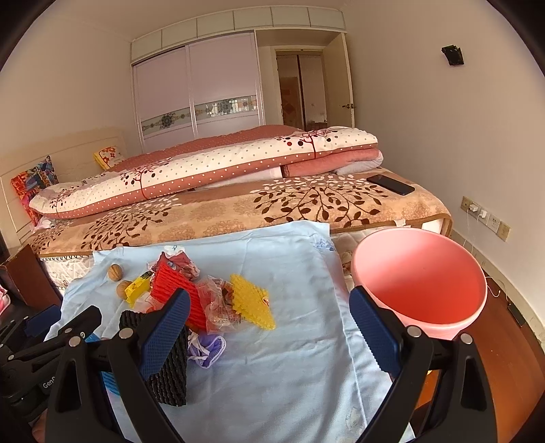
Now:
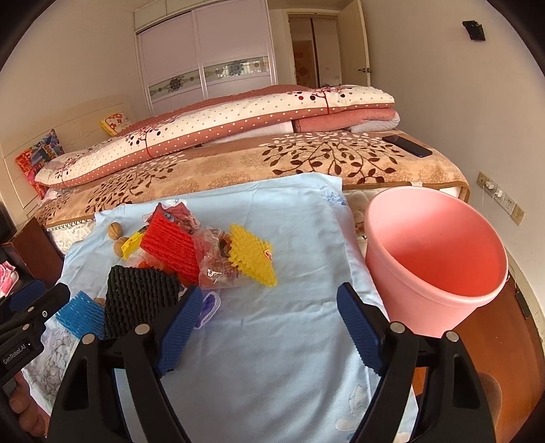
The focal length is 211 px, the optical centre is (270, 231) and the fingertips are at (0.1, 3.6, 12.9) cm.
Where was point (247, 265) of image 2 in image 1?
[249, 312]
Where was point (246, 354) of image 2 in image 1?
[251, 388]
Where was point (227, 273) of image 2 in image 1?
[231, 319]
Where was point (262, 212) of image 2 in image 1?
[257, 260]
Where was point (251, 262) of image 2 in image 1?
[253, 310]
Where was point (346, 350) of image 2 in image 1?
[340, 379]
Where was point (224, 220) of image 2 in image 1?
[222, 268]
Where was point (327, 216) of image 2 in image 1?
[317, 262]
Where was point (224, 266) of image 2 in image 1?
[228, 313]
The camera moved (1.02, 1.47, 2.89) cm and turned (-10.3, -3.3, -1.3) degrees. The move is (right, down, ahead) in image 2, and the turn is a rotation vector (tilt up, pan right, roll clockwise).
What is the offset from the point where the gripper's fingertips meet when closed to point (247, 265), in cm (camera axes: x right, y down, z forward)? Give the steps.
Match in image 1: (249, 312)
Lens distortion: too large to triangulate
Estimated depth ≈ 19.4 cm
Right of the camera = (x − centre x) × depth / focal length = (247 − 270) × 19.4 / 211 = -2.1 cm
Down from the camera = (y − centre y) × depth / focal length = (265 − 231) × 19.4 / 211 = 3.1 cm
From the fingertips = (right, down, depth) − fingertips = (-2.1, 3.1, 19.4) − (0.1, 3.6, 12.9) = (-2.2, -0.5, 6.5) cm
Is that point where the fingertips would close? no
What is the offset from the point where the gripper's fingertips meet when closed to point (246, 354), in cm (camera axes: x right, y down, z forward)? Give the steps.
Match in image 1: (251, 388)
Lens distortion: too large to triangulate
Estimated depth ≈ 16.1 cm
Right of the camera ≈ -2.2 cm
Down from the camera ≈ 10.8 cm
From the fingertips = (right, down, depth) − fingertips = (-2.2, 10.8, 16.1) − (0.1, 3.6, 12.9) = (-2.3, 7.2, 3.2) cm
Is that point where the fingertips would close? no
